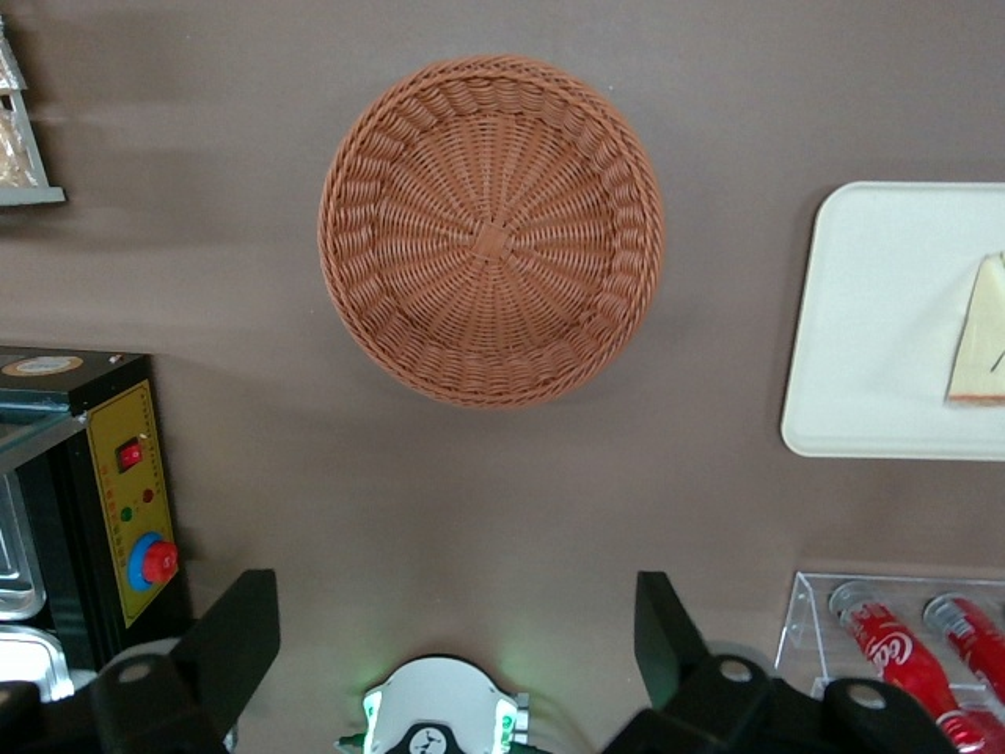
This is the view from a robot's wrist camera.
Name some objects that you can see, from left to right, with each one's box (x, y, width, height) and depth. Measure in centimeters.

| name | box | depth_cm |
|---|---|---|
| black and yellow machine | [0, 347, 192, 338] | 55.3 |
| brown wicker basket | [319, 57, 345, 350] | 54.9 |
| clear plastic container | [774, 572, 231, 149] | 70.4 |
| white rectangular tray | [782, 182, 223, 278] | 55.8 |
| red Coca-Cola bottle | [829, 581, 156, 171] | 58.2 |
| red Coca-Cola bottle | [923, 594, 82, 108] | 64.6 |

